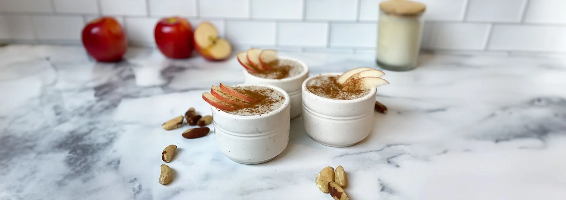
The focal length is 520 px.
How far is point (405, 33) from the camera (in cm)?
83.6
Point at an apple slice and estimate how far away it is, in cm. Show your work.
Position in the image: (364, 84)
Endpoints: (342, 88), (388, 81)
Size in pixels = √((388 − 342)² + (88 − 81)²) = 47 px
Physical size ≈ 5.9 cm
Distance from the camera = focal length × physical size / size in pixels = 520 × 5.9 / 47 = 65.3 cm
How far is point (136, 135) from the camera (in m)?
0.678
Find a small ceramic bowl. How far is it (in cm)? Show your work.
Position in the image: (253, 132)
Endpoints: (217, 142), (288, 123)
Size in pixels = √((288 − 217)² + (142 − 123)²) = 73 px
Physical size ≈ 8.7 cm
Distance from the camera = focal length × physical size / size in pixels = 520 × 8.7 / 73 = 62.0 cm
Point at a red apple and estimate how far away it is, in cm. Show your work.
Position in the image: (104, 39)
Endpoints: (88, 23), (121, 58)
Size in pixels = √((121 − 88)² + (58 − 23)²) = 48 px
Physical size ≈ 8.3 cm
Distance from the camera = focal length × physical size / size in pixels = 520 × 8.3 / 48 = 89.9 cm
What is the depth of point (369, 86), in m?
0.657
